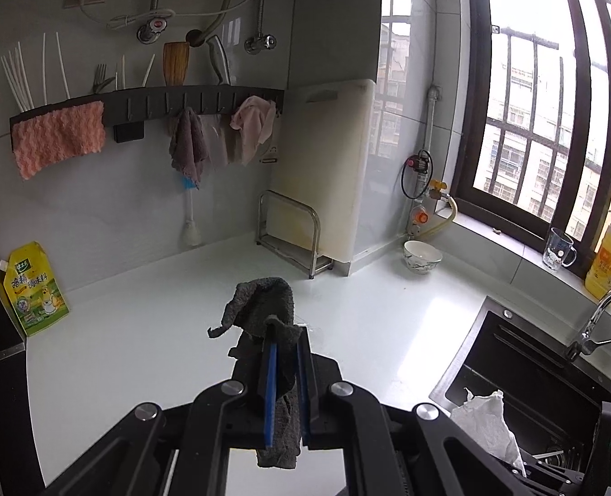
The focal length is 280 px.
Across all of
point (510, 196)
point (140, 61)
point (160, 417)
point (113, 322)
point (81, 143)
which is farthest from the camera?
point (510, 196)

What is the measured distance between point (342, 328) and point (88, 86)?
26.89 inches

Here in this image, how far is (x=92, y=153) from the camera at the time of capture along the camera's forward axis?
1.305 ft

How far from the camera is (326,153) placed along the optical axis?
580mm

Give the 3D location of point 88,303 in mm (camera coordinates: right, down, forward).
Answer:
(-485, 118, 472)

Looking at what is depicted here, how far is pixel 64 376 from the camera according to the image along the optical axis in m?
0.300

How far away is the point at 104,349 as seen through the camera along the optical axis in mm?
381

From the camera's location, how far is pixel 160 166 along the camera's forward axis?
1.699ft

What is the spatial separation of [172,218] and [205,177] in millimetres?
123

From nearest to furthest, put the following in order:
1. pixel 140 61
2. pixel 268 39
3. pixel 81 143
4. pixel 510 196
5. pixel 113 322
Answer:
1. pixel 81 143
2. pixel 140 61
3. pixel 113 322
4. pixel 268 39
5. pixel 510 196

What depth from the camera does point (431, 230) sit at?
0.793 meters

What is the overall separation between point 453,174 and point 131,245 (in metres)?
0.964

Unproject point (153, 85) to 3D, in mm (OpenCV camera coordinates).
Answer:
(-289, -328, 417)

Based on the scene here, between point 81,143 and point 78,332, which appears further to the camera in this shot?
point 78,332

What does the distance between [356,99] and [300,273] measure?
0.429 m

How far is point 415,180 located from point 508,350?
565 millimetres

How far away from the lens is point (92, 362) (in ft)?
1.143

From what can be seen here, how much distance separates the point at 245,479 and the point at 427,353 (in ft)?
1.294

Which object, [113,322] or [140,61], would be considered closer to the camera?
[140,61]

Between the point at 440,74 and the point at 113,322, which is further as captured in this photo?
the point at 440,74

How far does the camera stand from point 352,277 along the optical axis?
69.0cm

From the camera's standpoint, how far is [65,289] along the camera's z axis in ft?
1.418

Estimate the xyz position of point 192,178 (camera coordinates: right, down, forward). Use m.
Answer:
(-0.210, -0.133, 0.479)
